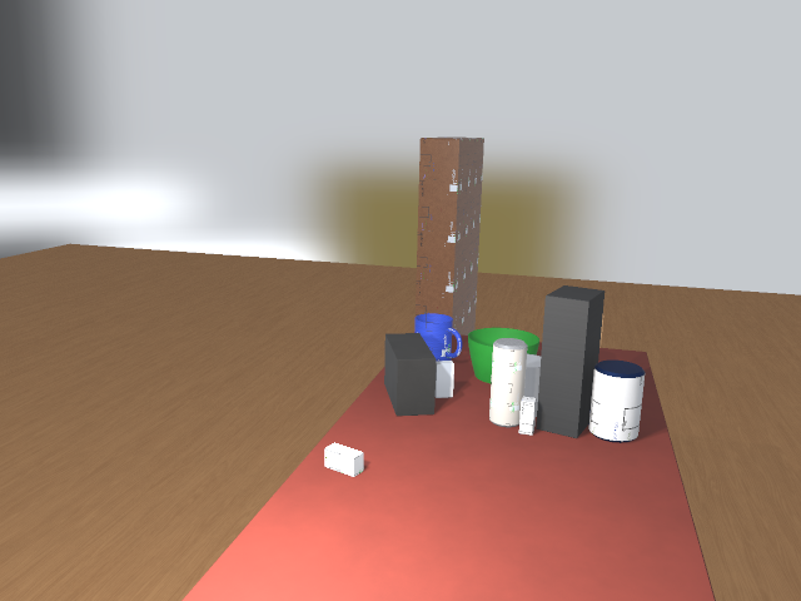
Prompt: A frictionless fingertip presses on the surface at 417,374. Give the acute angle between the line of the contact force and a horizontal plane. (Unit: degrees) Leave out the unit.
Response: 0

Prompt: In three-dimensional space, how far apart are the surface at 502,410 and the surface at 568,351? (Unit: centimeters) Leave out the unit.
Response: 14

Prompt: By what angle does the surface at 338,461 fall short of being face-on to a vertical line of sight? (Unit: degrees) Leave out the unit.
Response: 90

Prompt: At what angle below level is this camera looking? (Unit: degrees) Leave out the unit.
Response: 14

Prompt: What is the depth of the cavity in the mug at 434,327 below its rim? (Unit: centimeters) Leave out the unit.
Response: 8

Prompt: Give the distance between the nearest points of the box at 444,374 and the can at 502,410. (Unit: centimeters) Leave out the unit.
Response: 10

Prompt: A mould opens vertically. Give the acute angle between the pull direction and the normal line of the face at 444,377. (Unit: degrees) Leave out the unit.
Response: 90

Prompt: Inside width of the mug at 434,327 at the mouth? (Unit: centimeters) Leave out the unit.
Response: 7

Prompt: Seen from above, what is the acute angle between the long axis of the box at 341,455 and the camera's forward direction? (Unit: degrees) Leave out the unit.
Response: 56

